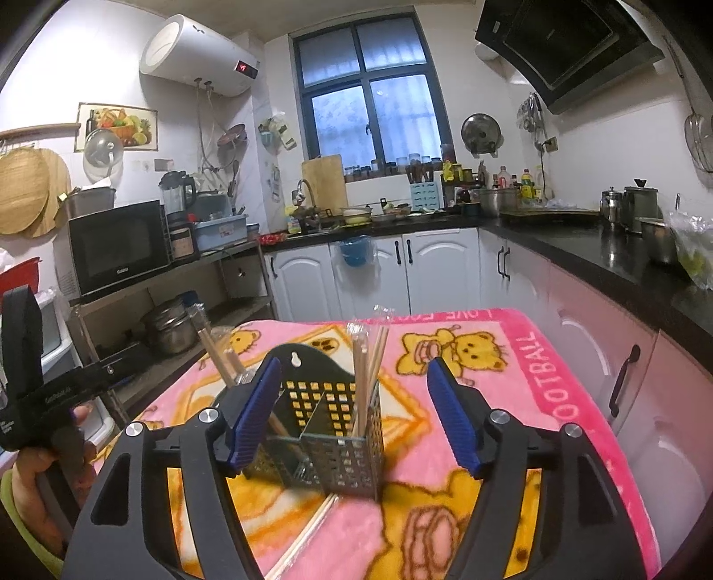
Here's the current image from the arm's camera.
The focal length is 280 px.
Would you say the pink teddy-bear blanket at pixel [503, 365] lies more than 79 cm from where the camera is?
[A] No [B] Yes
A

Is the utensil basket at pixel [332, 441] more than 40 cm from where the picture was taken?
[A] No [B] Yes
A

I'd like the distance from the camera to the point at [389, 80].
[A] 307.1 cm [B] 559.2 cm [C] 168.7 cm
C

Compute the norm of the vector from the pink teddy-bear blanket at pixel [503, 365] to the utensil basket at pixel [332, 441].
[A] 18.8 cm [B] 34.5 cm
B

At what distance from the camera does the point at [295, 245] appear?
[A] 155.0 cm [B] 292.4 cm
A

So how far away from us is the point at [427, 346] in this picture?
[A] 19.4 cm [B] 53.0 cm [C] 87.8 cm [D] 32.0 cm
B

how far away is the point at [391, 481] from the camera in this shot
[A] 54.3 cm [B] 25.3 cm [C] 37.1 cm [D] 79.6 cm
B

